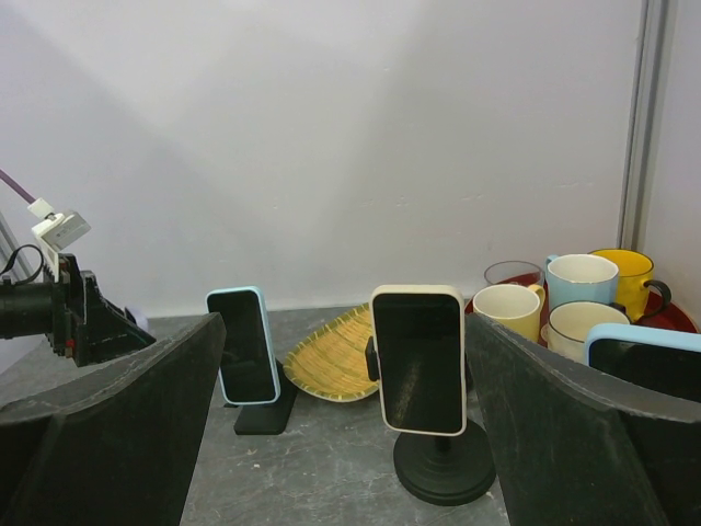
For a narrow frame that holds only half the photo, right or left, which half should go in so the cream mug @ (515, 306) is included?
A: left
B: right

B

Is pulling the blue-cased phone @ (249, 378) to the right in the photo a way to move it away from the cream mug?
A: yes
B: no

B

